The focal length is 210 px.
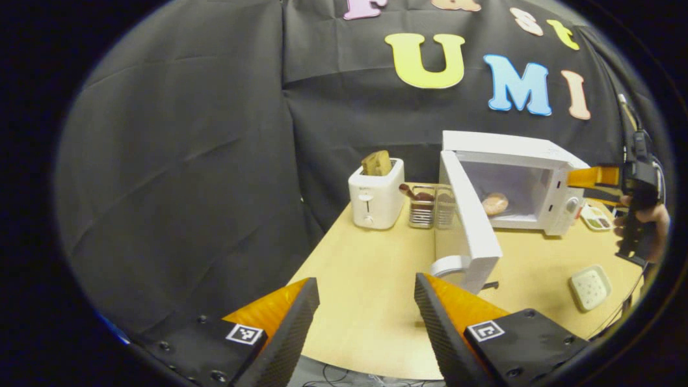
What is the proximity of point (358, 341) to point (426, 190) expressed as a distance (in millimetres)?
571

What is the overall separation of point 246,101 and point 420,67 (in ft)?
2.415

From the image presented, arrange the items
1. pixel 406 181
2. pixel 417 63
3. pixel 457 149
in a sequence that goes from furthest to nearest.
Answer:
pixel 406 181 → pixel 417 63 → pixel 457 149

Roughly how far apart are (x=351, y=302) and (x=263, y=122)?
794 millimetres

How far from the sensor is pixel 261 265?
80.0 centimetres

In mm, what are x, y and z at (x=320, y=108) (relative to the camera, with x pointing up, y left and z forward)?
(446, 115, 883)

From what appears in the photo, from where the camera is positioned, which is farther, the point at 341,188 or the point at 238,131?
the point at 341,188

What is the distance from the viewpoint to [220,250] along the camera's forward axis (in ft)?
2.074

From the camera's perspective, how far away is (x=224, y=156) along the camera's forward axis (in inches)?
25.11

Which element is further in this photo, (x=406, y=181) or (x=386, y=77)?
(x=406, y=181)

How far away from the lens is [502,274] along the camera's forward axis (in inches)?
14.28

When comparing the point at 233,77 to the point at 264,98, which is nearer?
the point at 233,77

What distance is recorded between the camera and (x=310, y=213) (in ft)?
3.667

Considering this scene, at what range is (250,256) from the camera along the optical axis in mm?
755

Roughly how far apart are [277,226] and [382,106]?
2.495ft

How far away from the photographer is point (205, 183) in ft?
1.907

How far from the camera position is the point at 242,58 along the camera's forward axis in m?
0.584

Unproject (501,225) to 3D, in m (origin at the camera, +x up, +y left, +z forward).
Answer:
(-0.114, -0.477, 0.490)

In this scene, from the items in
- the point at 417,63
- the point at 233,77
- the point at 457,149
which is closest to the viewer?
the point at 457,149

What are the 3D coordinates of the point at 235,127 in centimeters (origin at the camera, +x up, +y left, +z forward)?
(27.2, 41.1, 65.8)

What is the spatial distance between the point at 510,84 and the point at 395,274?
1.005 m

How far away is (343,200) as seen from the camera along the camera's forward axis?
1.102 metres

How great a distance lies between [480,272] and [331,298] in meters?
0.352
